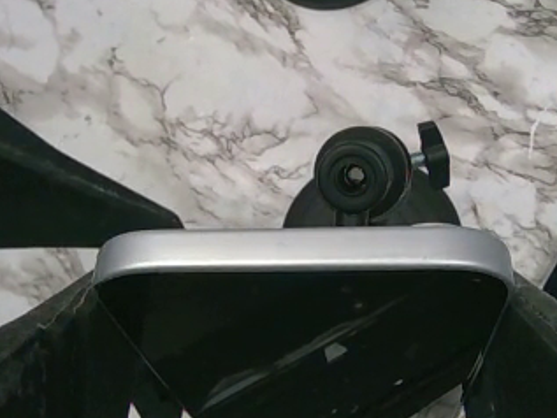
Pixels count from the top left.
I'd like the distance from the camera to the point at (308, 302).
The camera is 115 mm from the point at (308, 302).
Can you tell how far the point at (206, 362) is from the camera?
The depth is 140 mm.
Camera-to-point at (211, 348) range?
Roughly 134 mm.
